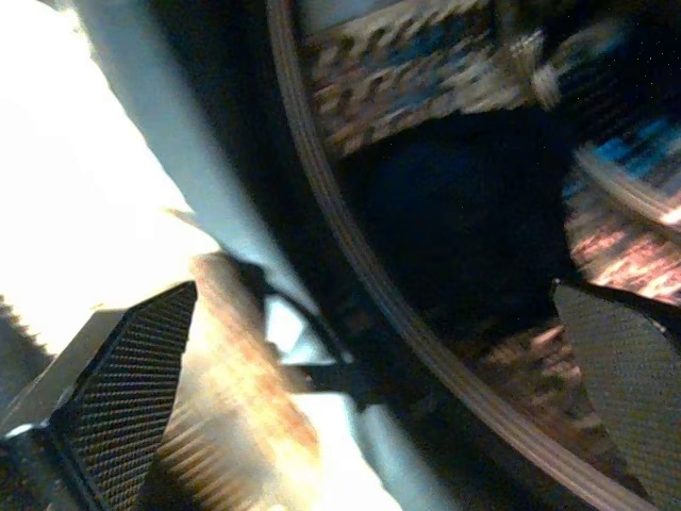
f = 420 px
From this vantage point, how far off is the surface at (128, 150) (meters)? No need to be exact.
Estimated at 0.16 meters.
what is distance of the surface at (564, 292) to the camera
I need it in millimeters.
Somewhere near 101 millimeters.
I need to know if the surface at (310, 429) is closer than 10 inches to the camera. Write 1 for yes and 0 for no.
1
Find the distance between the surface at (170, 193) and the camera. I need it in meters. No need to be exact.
0.17 meters from the camera.
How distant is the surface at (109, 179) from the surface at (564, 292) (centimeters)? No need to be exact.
16 centimeters or so.
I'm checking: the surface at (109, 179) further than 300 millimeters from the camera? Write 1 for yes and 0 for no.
0
